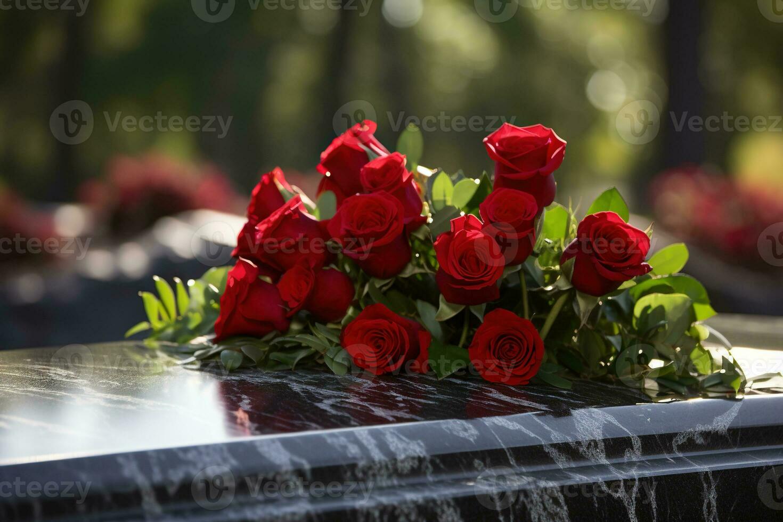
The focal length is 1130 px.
Where along the depth axis is the bouquet of red roses at column 448, row 276, counting from the camera in inches?

32.8 inches

What's the depth to the rose bud at column 468, row 263 in inches?

32.0 inches

Need depth of the spot at pixel column 459, row 270 from the camera. In inches, please.

31.9 inches

what is distance between the rose bud at column 468, row 263 and the bouquet of red roses at column 448, row 276
In inches, please.

1.0 inches

What's the distance from my viewpoint to the spot at pixel column 401, row 367 in inches?

35.2 inches

From the camera, how far is the spot at pixel column 393, row 252 in inches?

34.0 inches

Say how far the spot at pixel column 543, row 267 is from the spot at pixel column 401, row 367. In inches, please.

5.4 inches

